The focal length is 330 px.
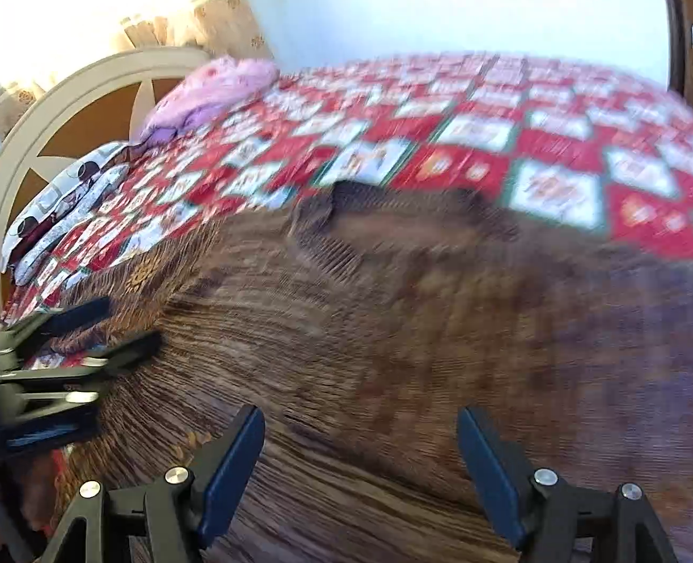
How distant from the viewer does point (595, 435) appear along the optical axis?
9.3 centimetres

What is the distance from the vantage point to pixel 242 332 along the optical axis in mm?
190

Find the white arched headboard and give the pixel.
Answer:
[64,132]

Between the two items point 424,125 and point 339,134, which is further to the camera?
point 339,134

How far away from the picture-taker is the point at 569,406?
0.106m

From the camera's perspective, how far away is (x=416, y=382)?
0.455ft

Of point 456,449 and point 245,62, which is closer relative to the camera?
point 456,449

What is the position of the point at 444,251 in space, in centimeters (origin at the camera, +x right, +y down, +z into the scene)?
(5.8, -1.9, 18.8)

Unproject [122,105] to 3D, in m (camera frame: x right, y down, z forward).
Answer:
(-0.984, -0.813, 1.035)

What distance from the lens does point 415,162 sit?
11.50 inches

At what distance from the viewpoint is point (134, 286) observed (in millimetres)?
307

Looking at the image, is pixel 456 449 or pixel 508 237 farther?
pixel 508 237

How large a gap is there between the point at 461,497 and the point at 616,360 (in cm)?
9.5

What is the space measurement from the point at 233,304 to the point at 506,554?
0.208 meters

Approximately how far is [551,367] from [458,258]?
0.270ft

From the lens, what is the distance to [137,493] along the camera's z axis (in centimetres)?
5.7

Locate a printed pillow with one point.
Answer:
(69, 196)

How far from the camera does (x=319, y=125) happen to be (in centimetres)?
49.7

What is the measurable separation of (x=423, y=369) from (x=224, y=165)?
0.486m
